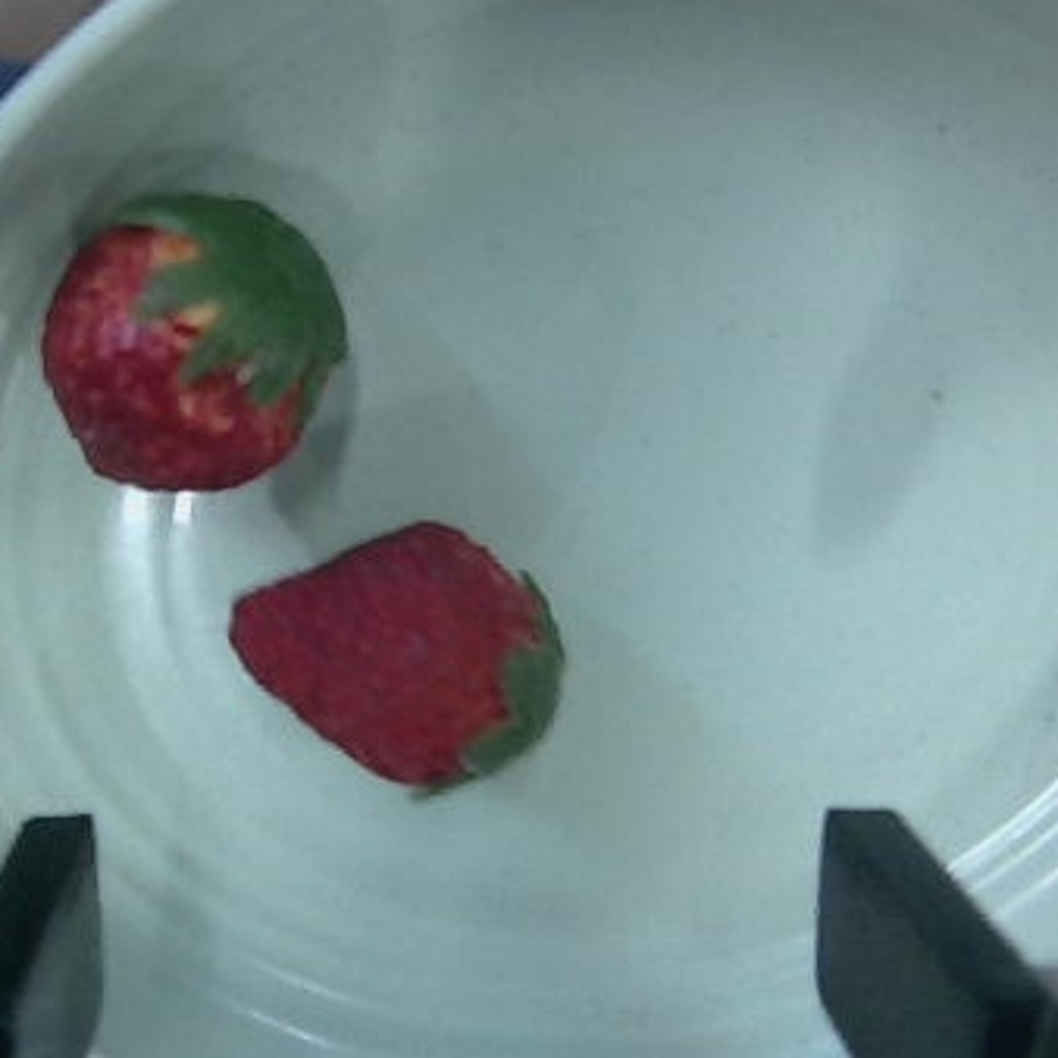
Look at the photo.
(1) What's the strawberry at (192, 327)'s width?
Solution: 2.9 cm
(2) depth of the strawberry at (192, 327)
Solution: 14.5 cm
